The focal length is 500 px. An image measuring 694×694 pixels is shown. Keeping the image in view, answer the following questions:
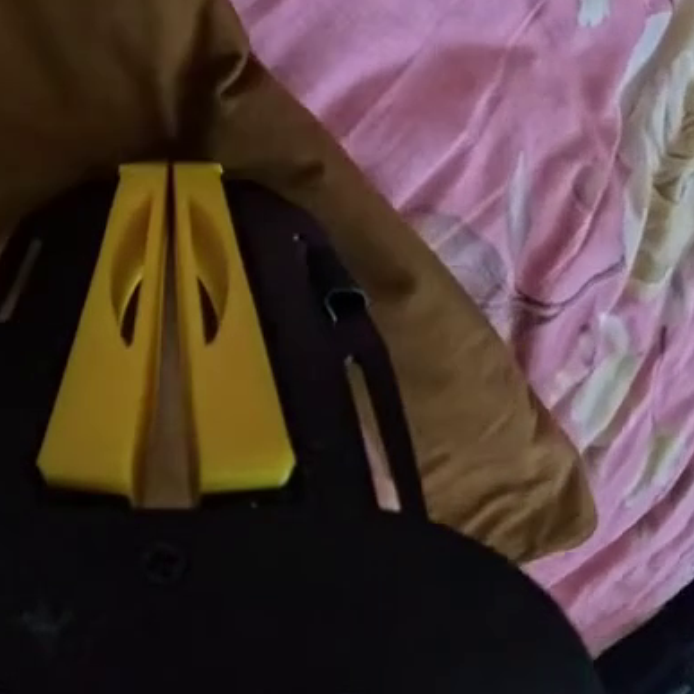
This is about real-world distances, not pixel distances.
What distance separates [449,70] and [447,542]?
160mm

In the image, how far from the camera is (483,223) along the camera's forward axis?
0.19 meters

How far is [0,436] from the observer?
5.9cm

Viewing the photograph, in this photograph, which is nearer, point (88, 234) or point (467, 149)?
point (88, 234)

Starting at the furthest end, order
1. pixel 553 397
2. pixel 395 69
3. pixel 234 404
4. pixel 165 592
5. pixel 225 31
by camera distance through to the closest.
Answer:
1. pixel 553 397
2. pixel 395 69
3. pixel 225 31
4. pixel 234 404
5. pixel 165 592

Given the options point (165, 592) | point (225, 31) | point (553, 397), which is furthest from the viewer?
point (553, 397)

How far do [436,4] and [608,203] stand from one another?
0.395 ft

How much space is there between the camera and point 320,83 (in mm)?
147

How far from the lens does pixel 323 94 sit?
0.490ft

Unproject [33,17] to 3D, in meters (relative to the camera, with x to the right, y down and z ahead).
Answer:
(-0.081, -0.086, 0.094)

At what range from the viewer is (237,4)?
0.12 metres

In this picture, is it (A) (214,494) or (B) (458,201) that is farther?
(B) (458,201)

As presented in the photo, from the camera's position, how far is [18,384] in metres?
0.06

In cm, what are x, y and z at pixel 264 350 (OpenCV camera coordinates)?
(-1.3, 0.1, 7.9)

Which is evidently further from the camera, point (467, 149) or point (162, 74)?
point (467, 149)

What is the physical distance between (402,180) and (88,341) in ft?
0.43

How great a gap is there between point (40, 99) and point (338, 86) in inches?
3.77

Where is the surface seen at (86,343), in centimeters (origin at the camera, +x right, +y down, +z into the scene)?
(-3.9, 0.1, 7.1)

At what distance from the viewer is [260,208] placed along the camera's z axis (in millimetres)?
100

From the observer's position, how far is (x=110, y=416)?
6.6cm

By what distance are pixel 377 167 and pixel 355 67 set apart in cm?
3.5

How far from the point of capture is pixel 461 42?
16.6 centimetres

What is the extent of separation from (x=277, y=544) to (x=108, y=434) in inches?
1.06
